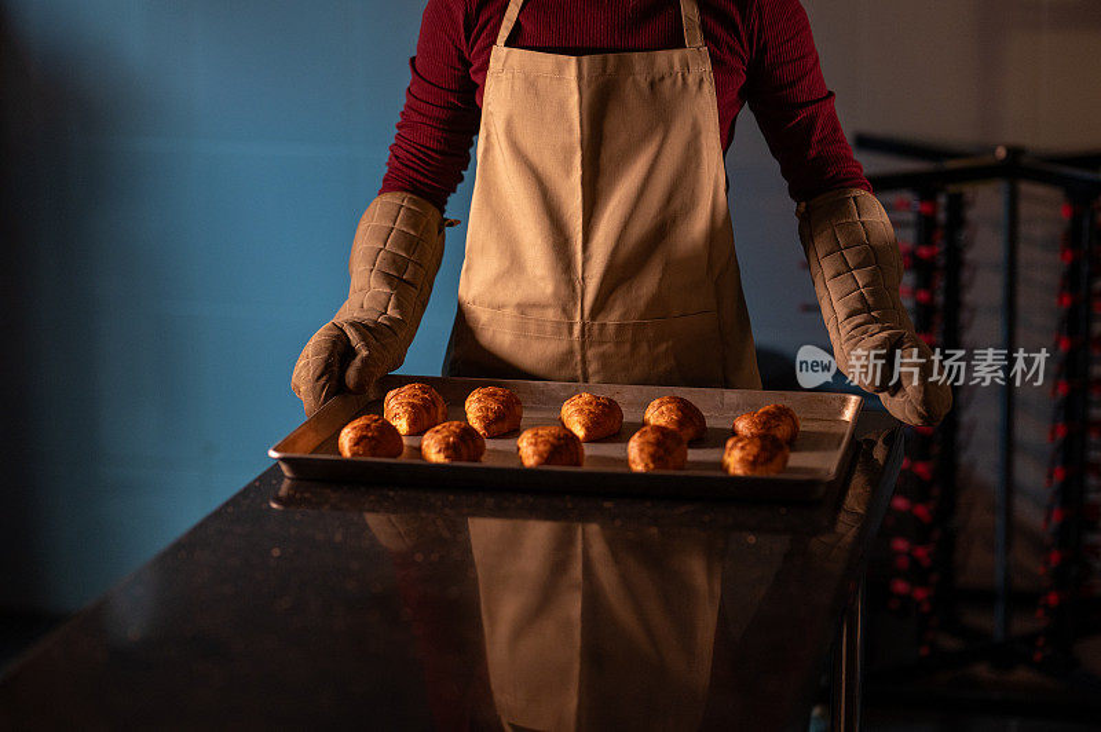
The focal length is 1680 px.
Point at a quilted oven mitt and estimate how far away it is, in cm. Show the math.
Location: (870, 304)
Endpoints: (823, 194), (917, 423)
Size in the image = √((917 - 823)² + (423 - 194)²) = 248 px
Real size ≈ 30.7 cm
Depth = focal length × real size / size in the image = 1680 × 30.7 / 248 = 208.0 cm
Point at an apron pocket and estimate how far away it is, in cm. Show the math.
Location: (588, 350)
Endpoints: (450, 344), (723, 355)
Size in the image = √((723 - 450)² + (355 - 344)²) = 273 px
Real size ≈ 36.6 cm
Depth = focal length × real size / size in the image = 1680 × 36.6 / 273 = 225.2 cm
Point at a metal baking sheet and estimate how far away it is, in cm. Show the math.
Location: (599, 457)
Endpoints: (269, 453), (847, 445)
Size in the image = √((847 - 269)² + (453 - 445)²) = 578 px
Real size ≈ 63.0 cm
Depth = focal length × real size / size in the image = 1680 × 63.0 / 578 = 183.1 cm
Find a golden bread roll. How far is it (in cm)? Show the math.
Location: (754, 456)
Endpoints: (723, 456), (789, 454)
Size in the image = √((789 - 723)² + (456 - 454)²) = 66 px
Real size ≈ 6.9 cm
Depth = focal length × real size / size in the image = 1680 × 6.9 / 66 = 175.6 cm
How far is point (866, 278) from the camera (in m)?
2.10
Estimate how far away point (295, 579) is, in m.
1.55
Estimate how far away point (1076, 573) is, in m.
2.97
